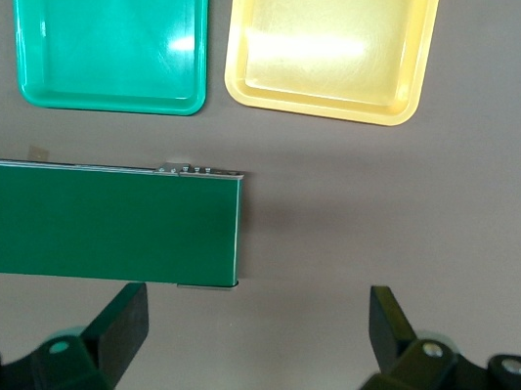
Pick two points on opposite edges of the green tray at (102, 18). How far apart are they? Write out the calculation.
Real size ~ 25.1 cm
Endpoints: (15, 18), (206, 18)
Apparent size = 206 - 15 = 191 px
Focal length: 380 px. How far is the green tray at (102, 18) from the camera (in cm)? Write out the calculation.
Depth = focal length * real size / apparent size = 380 * 25.1 / 191 = 49.9 cm
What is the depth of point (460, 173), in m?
0.561
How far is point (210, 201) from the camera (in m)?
0.493
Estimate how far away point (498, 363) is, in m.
0.098
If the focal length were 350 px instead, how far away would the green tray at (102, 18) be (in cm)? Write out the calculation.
Depth = focal length * real size / apparent size = 350 * 25.1 / 191 = 46.0 cm
